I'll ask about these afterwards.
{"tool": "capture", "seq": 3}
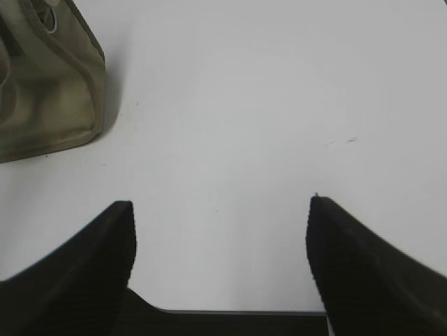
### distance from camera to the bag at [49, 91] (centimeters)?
41.9 centimeters.

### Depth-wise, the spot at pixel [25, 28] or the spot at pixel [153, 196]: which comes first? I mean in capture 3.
The spot at pixel [25, 28].

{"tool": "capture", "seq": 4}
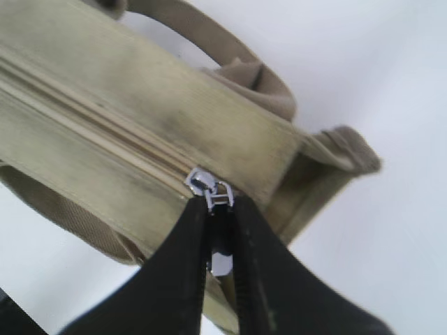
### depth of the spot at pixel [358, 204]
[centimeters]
33.1 centimeters.

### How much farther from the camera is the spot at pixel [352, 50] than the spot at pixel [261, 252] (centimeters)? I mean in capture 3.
15.9 centimeters.

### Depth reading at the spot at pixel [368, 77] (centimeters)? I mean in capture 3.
47.0 centimeters.

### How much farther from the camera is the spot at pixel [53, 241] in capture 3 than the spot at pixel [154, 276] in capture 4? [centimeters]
30.5 centimeters.

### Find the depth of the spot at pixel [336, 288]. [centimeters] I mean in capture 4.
33.3 centimeters.

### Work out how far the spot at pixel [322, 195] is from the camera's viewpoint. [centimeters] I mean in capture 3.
37.5 centimeters.

